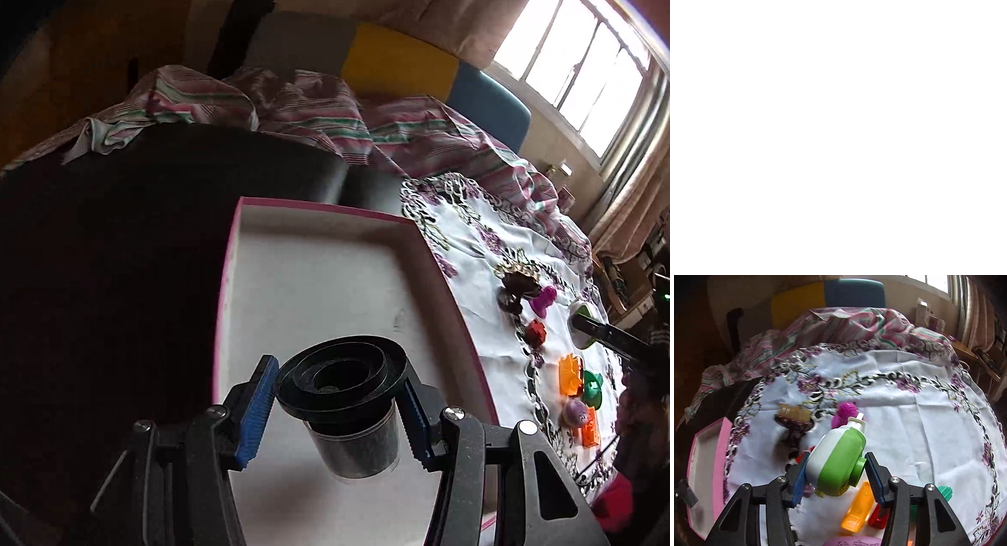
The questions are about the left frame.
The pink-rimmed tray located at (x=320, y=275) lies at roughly 227 mm from the camera.
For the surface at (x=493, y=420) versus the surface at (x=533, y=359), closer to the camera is the surface at (x=493, y=420).
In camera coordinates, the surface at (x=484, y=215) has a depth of 471 mm.
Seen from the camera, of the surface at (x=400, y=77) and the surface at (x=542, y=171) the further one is the surface at (x=542, y=171).
